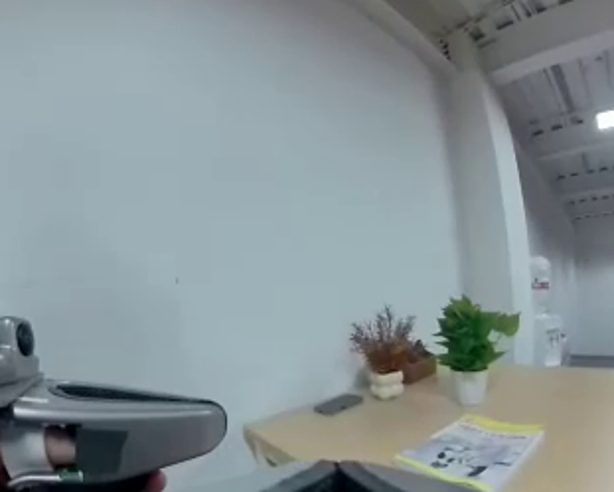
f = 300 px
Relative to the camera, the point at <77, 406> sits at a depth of 10.0 cm.
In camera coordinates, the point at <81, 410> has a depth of 9.8 cm.
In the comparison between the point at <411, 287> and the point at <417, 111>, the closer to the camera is the point at <411, 287>.
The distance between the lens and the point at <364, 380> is 97.7 cm.
